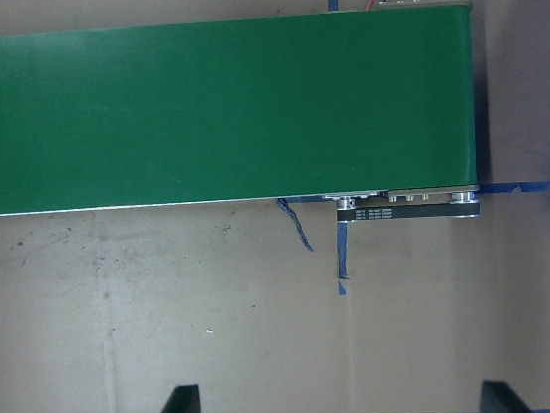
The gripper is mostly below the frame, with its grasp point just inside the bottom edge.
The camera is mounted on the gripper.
Is the long green conveyor belt at (x=351, y=101) to the gripper's left or to its right? Answer: right
Need depth of the long green conveyor belt at (x=351, y=101) from the camera. Answer: 0.389 m
Is the long green conveyor belt at (x=351, y=101) higher or lower than the gripper's aim point in the wrist camera, and by what distance? Answer: up 0.138 m
